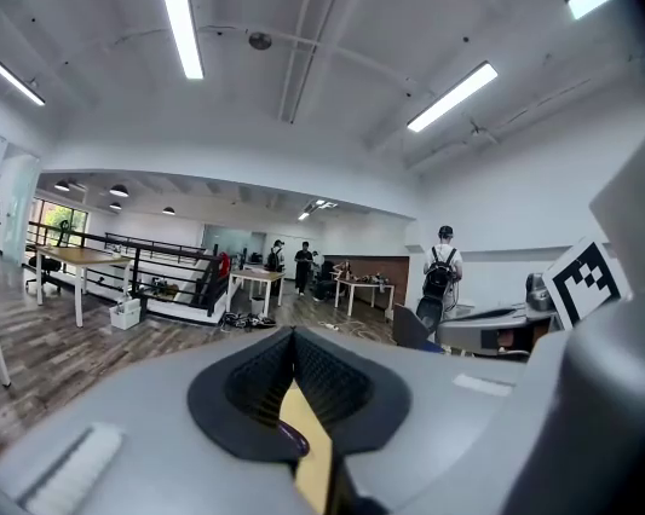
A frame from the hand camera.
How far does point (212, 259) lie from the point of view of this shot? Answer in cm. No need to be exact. 248 centimetres.
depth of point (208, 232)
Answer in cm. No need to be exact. 473 centimetres.
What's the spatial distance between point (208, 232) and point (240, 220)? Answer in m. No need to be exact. 1.03 metres.
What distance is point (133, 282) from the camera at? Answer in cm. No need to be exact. 194 centimetres.
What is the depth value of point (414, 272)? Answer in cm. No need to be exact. 387 centimetres.
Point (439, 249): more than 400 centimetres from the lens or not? No.
